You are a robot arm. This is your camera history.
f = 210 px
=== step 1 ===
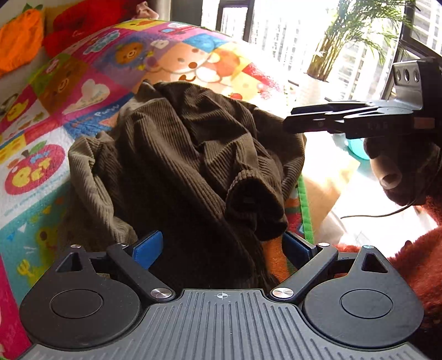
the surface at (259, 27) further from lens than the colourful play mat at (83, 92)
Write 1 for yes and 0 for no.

1

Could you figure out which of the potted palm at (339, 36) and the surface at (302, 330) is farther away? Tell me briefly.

That's the potted palm at (339, 36).

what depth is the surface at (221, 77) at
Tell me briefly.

It's 440 mm away.

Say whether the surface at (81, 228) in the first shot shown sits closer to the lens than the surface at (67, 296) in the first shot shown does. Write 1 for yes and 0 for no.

0

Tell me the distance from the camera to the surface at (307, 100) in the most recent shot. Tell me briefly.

1759 mm, roughly.

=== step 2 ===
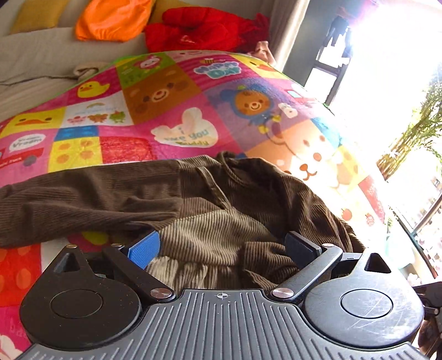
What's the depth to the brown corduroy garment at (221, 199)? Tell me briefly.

Maybe 284 mm.

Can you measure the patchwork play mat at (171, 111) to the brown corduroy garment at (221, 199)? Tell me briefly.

Estimated: 309 mm.

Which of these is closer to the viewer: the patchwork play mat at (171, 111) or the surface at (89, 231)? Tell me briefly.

the surface at (89, 231)

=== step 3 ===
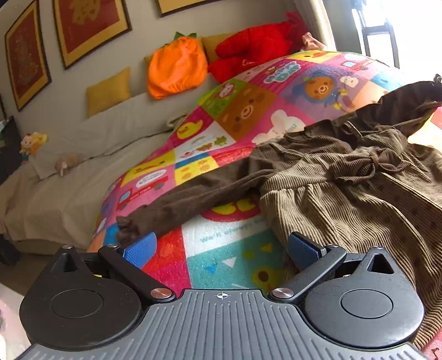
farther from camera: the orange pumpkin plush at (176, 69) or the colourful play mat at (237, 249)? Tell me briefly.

I think the orange pumpkin plush.

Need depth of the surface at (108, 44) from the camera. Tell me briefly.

Its depth is about 1075 mm.

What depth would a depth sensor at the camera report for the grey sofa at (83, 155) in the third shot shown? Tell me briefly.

It's roughly 1227 mm from the lens.

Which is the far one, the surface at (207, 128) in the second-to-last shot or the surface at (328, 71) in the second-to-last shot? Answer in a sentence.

That would be the surface at (328, 71) in the second-to-last shot.

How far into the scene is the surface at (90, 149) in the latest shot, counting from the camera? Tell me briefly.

About 1238 mm from the camera.

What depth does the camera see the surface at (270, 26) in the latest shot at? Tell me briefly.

About 815 mm.

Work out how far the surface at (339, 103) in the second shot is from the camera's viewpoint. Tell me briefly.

The depth is 2335 mm.

